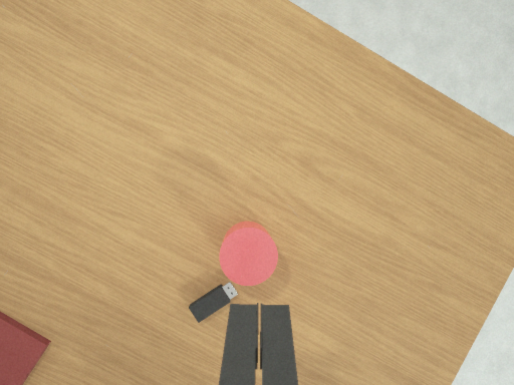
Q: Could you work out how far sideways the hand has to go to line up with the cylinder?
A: Left by 10 mm
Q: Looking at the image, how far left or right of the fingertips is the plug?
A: Left by 44 mm
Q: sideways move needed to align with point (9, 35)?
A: Left by 232 mm
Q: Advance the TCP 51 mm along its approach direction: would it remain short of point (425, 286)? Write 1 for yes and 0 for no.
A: 1
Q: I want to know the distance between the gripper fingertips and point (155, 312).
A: 172 mm
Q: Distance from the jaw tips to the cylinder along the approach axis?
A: 86 mm
